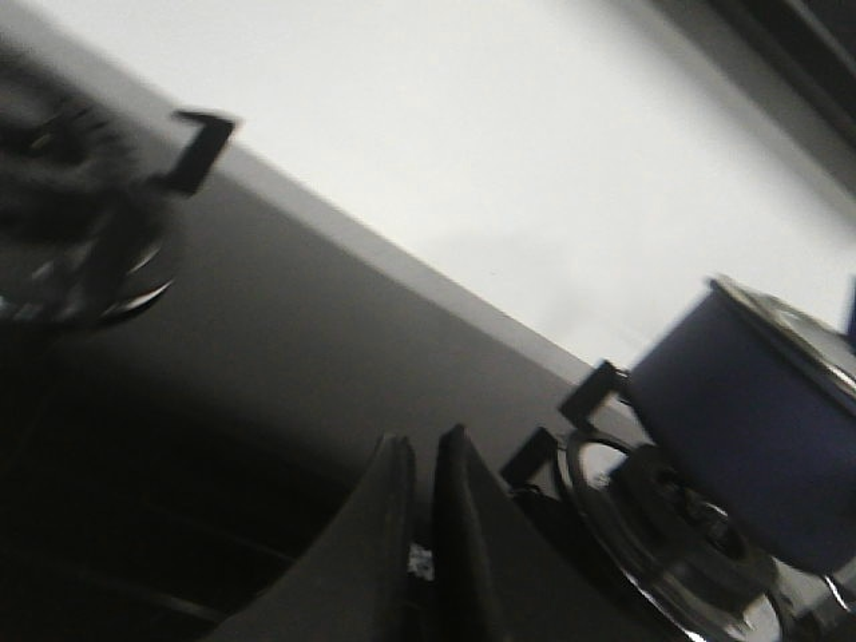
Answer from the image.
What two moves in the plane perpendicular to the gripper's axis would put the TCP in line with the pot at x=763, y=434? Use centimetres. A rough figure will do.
17 cm right, 11 cm down
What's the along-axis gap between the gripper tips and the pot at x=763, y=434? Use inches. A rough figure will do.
~7 in
